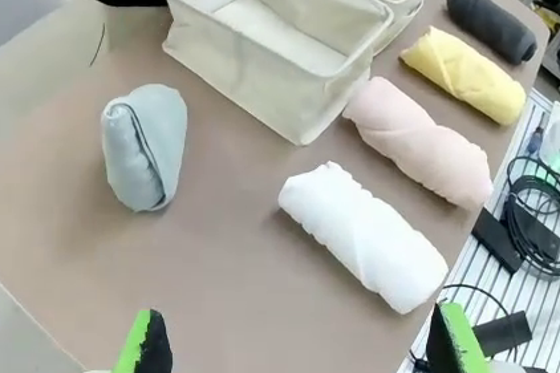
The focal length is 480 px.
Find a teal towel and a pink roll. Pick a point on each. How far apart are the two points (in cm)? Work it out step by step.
Teal towel: pixel (150, 166), depth ≈ 49.5 cm
Pink roll: pixel (434, 155), depth ≈ 63.8 cm
Offset in the image plane ≈ 34.8 cm
Depth offset = 63.8 - 49.5 = 14.3 cm
Distance = √(offset in the image plane² + depth offset²) = √(34.8² + 14.3²) = 37.6 cm
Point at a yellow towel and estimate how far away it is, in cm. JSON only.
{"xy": [439, 56], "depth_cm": 75.0}
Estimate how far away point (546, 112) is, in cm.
108.3
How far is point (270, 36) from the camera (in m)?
0.76
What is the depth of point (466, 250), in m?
0.83
